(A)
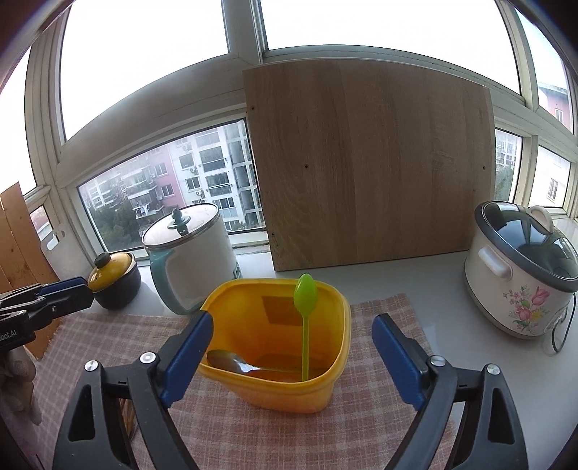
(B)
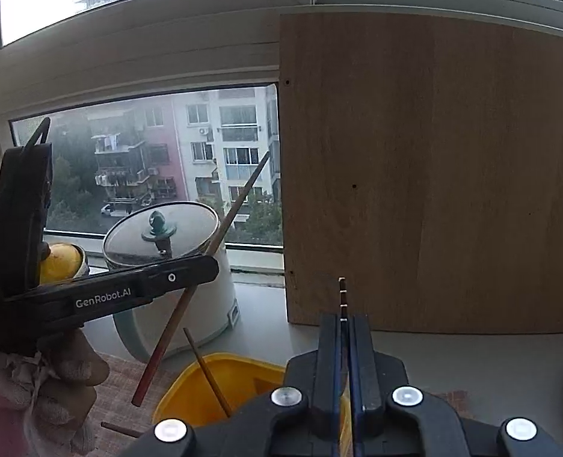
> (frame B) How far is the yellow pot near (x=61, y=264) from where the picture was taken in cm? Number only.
54.5
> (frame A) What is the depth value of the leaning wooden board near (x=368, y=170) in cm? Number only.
37.1
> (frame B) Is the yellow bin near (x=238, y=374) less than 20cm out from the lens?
no
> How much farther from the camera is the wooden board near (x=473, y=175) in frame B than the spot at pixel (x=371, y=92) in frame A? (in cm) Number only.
8.2
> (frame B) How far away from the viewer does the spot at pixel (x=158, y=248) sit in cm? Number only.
45.1
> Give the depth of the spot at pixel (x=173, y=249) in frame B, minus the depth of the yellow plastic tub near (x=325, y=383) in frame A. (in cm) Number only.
30.7
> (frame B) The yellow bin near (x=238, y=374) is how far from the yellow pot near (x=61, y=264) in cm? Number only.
41.4
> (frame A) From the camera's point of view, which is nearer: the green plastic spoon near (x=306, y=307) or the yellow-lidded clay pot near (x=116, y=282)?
green plastic spoon
